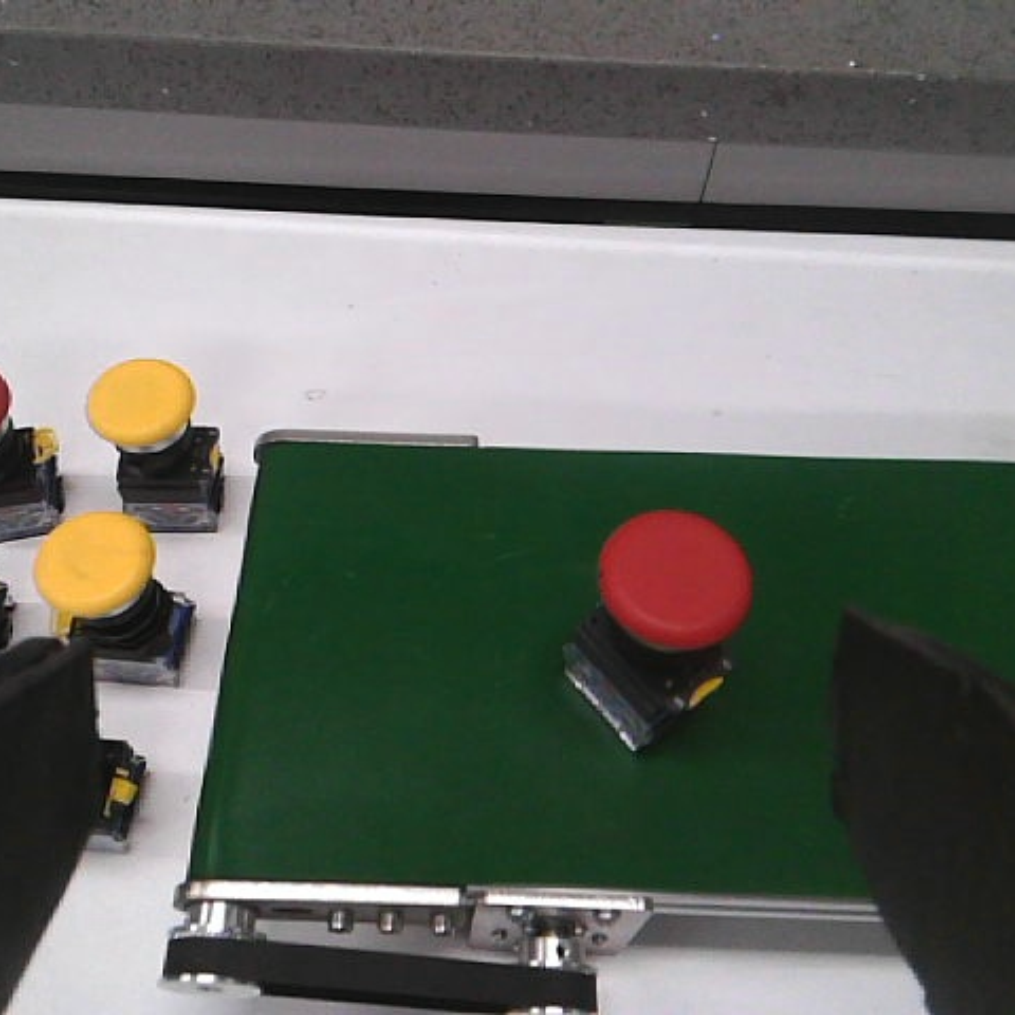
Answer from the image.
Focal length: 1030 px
(1) Looking at this photo, what's the depth of the yellow button located at (x=91, y=569)?
a: 33.2 centimeters
b: 20.9 centimeters
Solution: a: 33.2 centimeters
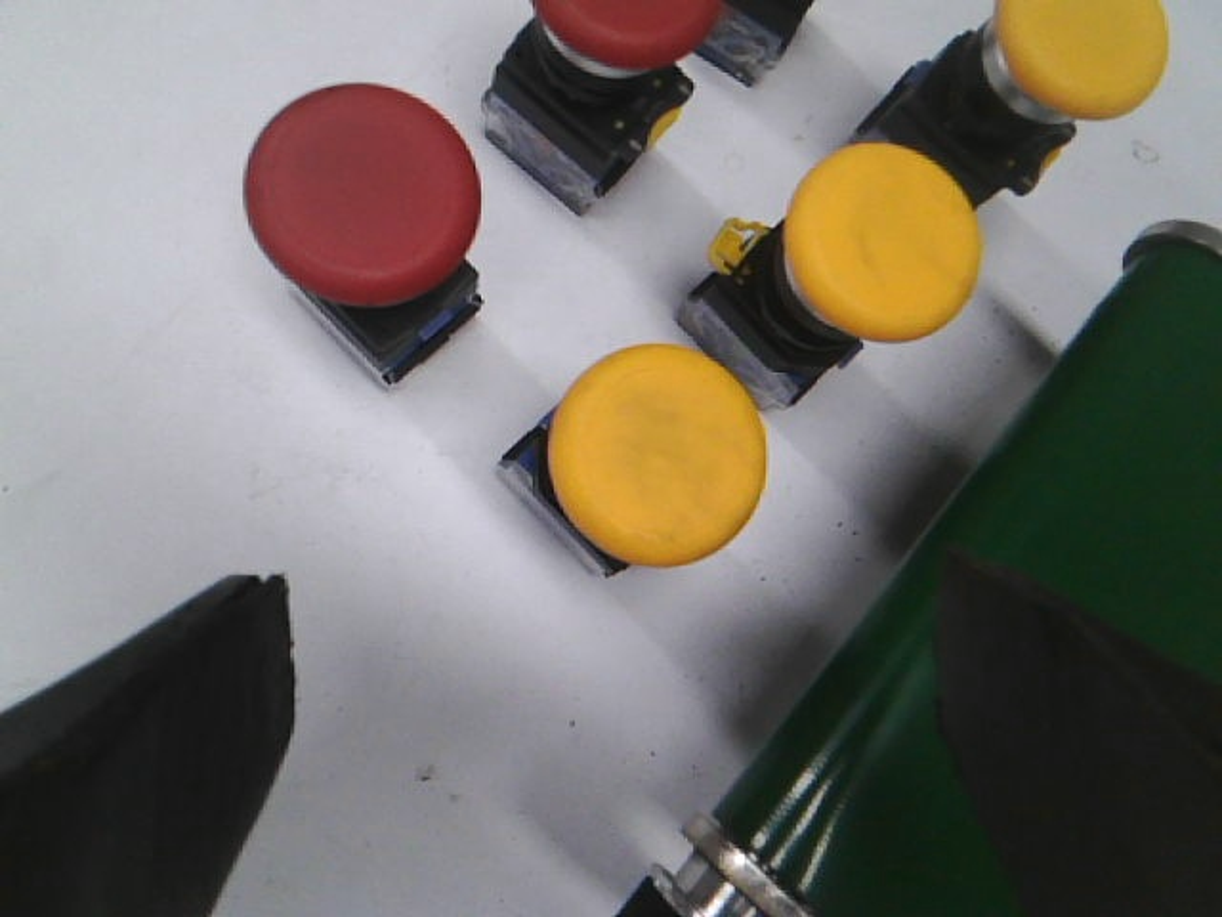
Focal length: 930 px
(2) Looking at this photo, what's the depth of the yellow button located at (x=655, y=440)?
a: 32.2 centimeters
b: 15.8 centimeters
Solution: b: 15.8 centimeters
